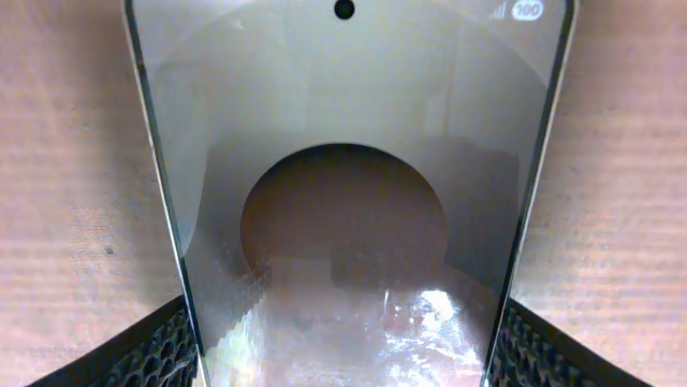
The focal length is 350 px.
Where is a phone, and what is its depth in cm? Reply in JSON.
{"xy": [349, 114], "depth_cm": 6.8}
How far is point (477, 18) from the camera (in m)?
0.064
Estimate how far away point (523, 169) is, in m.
0.075
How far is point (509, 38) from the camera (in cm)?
6.4
